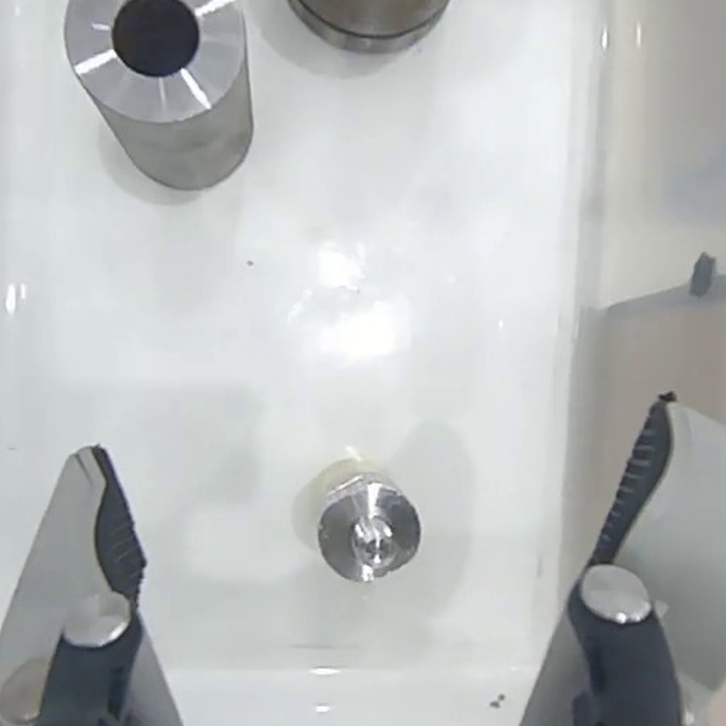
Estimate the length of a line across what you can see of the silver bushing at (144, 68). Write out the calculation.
Actual span: about 3.6 cm
Edges: (74, 74), (246, 61)
Span in the image = sqrt((246 - 74)^2 + (74 - 61)^2) = 172 px
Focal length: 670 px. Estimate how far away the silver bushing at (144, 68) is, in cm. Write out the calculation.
Distance = focal length * actual span / span in the image = 670 * 3.6 / 172 = 14.0 cm
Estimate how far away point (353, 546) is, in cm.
15.5
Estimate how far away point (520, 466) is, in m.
0.21
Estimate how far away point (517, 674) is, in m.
0.22
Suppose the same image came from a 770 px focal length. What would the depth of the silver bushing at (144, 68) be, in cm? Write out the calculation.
Distance = focal length * actual span / span in the image = 770 * 3.6 / 172 = 16.1 cm
